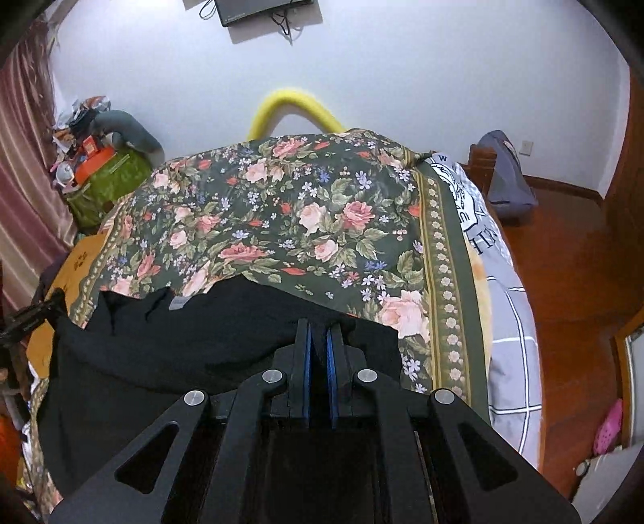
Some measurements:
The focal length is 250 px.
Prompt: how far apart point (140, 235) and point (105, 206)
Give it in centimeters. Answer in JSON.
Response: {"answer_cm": 75.0}

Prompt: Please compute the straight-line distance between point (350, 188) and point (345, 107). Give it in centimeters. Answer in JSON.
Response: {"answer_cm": 88.7}

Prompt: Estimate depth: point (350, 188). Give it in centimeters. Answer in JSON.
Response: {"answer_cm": 35.5}

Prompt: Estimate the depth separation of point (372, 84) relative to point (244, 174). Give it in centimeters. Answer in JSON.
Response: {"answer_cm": 41.0}

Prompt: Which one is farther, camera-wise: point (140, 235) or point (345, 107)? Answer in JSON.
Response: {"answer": "point (345, 107)"}

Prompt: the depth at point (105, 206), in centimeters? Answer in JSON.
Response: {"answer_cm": 83.1}

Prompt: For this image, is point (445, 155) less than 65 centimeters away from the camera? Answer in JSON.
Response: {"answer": true}

